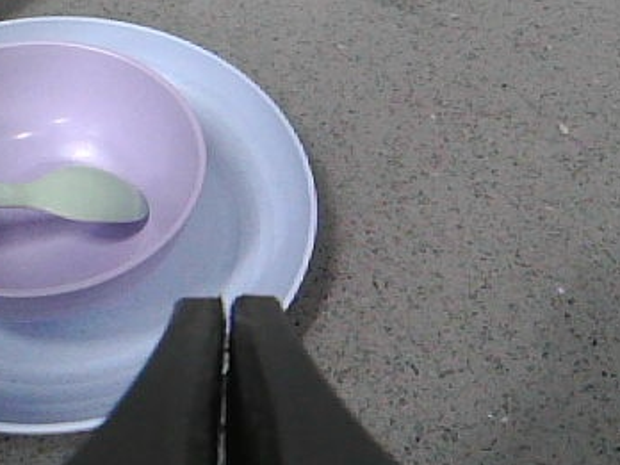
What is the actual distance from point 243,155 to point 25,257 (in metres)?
0.109

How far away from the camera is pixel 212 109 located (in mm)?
424

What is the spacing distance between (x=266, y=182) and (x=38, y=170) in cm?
10.5

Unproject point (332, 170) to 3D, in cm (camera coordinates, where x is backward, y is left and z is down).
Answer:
(-43.4, -1.1, -3.1)

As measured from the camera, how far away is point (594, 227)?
0.441 metres

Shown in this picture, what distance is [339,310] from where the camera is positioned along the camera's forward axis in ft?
1.259

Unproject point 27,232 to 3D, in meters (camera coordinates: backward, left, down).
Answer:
(-0.377, 0.122, 0.000)

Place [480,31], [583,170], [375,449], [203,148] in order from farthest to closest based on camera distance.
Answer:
[480,31] > [583,170] > [203,148] > [375,449]

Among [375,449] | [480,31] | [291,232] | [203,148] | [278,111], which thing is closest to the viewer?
[375,449]

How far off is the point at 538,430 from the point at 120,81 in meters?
0.224

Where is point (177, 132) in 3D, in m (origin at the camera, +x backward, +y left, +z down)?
(-0.369, 0.056, -0.042)

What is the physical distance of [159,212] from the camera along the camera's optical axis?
1.235ft

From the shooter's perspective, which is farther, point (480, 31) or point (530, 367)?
point (480, 31)

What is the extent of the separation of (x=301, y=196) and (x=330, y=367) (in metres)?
0.073

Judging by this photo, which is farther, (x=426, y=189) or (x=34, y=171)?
(x=426, y=189)

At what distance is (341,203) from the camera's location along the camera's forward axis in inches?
16.57

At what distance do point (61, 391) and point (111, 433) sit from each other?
0.849ft

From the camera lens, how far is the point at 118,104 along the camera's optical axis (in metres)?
0.390

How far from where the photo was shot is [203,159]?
0.345 metres

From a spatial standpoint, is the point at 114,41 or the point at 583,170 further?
the point at 583,170

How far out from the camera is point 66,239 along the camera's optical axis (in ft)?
1.238

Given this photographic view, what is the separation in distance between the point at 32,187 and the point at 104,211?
3.1cm

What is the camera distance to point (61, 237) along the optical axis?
378mm
